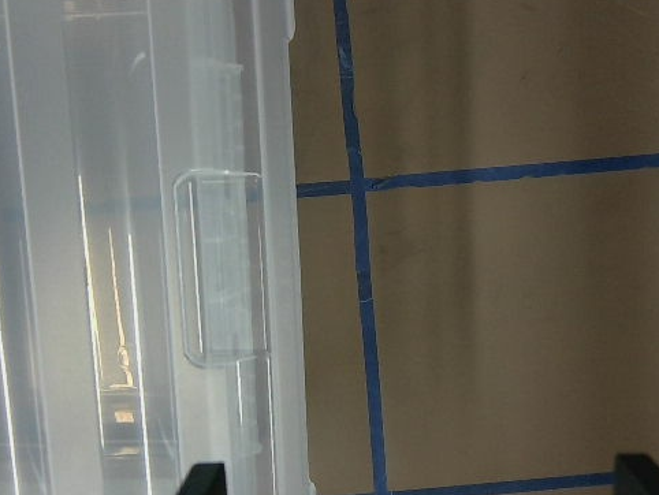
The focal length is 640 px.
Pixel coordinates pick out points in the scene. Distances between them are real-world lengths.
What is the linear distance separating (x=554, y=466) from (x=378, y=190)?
251 mm

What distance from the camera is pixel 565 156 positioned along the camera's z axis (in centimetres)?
44.9

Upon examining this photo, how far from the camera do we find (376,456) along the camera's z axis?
48.1cm

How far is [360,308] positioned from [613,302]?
188 mm

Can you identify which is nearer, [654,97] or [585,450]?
[654,97]

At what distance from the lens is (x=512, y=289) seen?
0.462 m

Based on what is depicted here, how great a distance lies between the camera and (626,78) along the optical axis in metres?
0.440

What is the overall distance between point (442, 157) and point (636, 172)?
142 millimetres

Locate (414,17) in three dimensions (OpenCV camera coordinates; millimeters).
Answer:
(60, -161, 440)

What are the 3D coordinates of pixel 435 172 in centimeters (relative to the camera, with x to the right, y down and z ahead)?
(7.6, -5.4, 45.3)

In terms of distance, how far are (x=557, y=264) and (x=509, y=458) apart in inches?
6.02

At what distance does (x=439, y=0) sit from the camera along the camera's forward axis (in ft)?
1.438

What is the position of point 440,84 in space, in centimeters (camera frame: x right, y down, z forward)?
(7.9, -11.6, 44.6)

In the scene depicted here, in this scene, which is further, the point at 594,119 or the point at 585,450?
the point at 585,450

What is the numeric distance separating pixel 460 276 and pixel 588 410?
144 mm

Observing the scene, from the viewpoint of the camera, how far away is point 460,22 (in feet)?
1.443

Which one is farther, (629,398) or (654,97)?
(629,398)

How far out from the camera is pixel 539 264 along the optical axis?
0.459 metres

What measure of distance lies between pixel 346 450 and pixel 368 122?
0.245 m

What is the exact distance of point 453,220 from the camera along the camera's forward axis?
18.00 inches

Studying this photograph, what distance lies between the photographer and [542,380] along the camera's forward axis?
47.0cm
